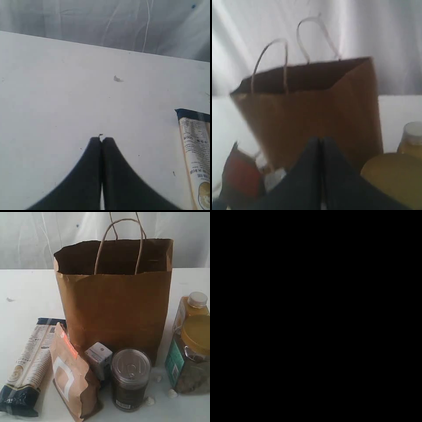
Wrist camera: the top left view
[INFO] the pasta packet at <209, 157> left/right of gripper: Right
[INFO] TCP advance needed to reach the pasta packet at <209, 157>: 17.4 centimetres
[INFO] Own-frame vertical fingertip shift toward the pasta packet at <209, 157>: Down
